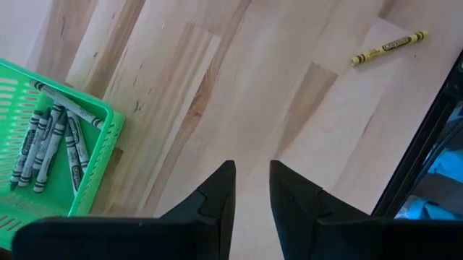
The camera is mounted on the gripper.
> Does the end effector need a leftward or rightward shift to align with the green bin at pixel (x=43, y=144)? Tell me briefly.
The green bin at pixel (x=43, y=144)? left.
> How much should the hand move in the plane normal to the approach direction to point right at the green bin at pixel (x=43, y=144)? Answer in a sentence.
Move the gripper 20.9 centimetres to the left and 3.9 centimetres down.
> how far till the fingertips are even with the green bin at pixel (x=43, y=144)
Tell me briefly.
About 12.6 centimetres along the axis.
